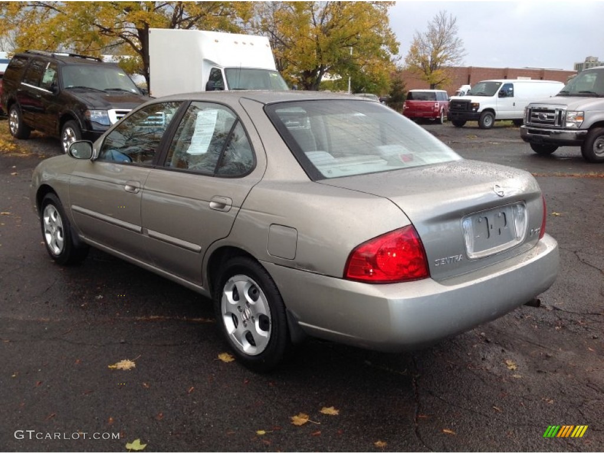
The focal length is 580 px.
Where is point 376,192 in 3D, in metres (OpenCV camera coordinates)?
(0.39, -0.18, 2.99)

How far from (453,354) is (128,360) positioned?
208 centimetres

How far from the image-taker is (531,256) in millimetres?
3406

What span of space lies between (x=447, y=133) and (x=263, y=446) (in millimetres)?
21443

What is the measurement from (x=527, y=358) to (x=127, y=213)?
2.96 metres

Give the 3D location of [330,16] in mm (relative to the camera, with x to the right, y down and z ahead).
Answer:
(1222, -9170, 25203)

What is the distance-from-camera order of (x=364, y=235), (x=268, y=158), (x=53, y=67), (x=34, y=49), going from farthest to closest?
(x=34, y=49)
(x=53, y=67)
(x=268, y=158)
(x=364, y=235)

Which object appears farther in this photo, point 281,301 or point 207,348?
point 207,348

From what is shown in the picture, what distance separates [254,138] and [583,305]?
2.96 m

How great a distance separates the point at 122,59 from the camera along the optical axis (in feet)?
77.8

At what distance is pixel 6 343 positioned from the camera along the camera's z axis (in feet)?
12.5

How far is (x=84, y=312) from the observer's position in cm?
435

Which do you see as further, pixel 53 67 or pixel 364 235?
pixel 53 67

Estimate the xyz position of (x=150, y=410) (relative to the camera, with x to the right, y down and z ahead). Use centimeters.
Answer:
(-80, 98, 306)

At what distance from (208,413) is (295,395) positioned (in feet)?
1.63

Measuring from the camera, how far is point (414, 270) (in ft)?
9.36

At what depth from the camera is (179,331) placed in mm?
4062

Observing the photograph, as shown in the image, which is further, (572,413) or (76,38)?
(76,38)

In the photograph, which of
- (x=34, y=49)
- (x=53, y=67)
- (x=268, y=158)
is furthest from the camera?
(x=34, y=49)

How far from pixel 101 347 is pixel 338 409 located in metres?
1.67

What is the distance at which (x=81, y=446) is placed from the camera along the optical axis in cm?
277

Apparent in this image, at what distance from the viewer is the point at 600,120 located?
12859mm

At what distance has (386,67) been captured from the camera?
2577cm
